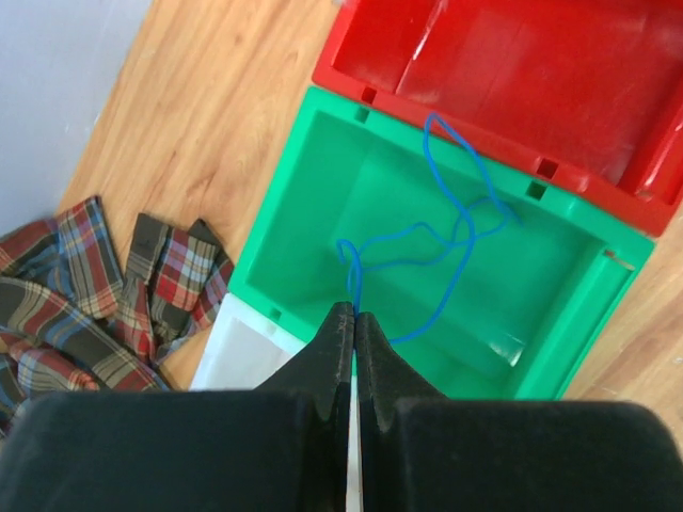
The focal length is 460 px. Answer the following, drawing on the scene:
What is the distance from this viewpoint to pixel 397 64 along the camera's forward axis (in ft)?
0.909

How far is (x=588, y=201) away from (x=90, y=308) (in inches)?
15.65

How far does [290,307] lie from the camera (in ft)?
0.810

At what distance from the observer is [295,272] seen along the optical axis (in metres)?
0.288

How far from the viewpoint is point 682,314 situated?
23.1 cm

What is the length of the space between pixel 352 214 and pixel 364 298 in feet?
0.183

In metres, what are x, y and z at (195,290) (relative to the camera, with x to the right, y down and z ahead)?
(-0.112, 0.027, 0.359)

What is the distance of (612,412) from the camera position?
0.033 meters

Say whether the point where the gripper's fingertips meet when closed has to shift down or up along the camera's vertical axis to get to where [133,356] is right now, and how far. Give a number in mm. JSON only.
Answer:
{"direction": "down", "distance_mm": 64}

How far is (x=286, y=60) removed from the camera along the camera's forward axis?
331mm

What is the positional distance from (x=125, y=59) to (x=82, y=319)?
0.227m

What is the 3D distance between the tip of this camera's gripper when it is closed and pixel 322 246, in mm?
162

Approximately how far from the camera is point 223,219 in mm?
361

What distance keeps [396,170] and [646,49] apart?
0.148 m

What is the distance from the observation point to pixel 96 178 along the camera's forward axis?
1.382 ft

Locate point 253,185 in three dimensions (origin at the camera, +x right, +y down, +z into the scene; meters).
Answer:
(-0.065, -0.053, 0.347)

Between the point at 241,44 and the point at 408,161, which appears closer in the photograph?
the point at 408,161

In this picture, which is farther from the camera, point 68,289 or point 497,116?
point 68,289

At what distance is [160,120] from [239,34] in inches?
3.85

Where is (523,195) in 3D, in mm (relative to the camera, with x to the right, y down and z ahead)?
(77, -25, 191)

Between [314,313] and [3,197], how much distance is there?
1.058ft

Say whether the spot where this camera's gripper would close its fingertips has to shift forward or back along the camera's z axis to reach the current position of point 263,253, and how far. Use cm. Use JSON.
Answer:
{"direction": "forward", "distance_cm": 10.2}

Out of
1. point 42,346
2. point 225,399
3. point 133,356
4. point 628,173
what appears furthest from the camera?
point 42,346

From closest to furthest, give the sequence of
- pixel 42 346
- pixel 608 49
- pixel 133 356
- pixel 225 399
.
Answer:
pixel 225 399 → pixel 608 49 → pixel 133 356 → pixel 42 346

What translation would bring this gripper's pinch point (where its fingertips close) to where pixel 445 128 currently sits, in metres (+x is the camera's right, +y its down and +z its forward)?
(0.041, -0.076, 0.054)

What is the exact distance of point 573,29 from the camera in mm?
248

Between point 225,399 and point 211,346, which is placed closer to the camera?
point 225,399
